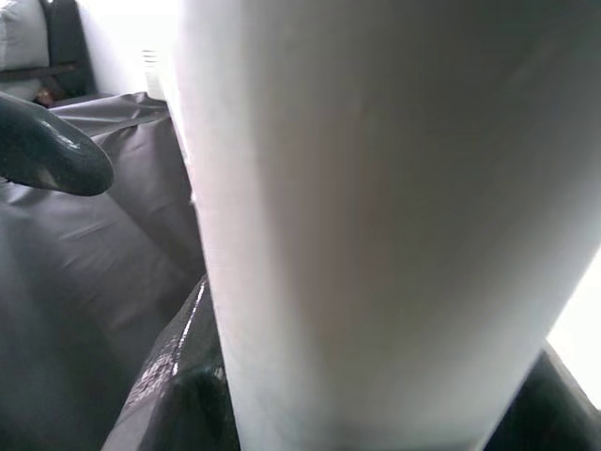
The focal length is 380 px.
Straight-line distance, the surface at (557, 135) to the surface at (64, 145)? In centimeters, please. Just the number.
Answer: 12.3
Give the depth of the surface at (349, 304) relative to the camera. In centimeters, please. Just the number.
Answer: 5.1
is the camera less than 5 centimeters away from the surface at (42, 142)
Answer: No
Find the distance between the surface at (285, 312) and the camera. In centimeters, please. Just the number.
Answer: 5.3
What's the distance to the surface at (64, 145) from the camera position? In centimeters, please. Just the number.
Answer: 11.4
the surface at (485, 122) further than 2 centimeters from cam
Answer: Yes
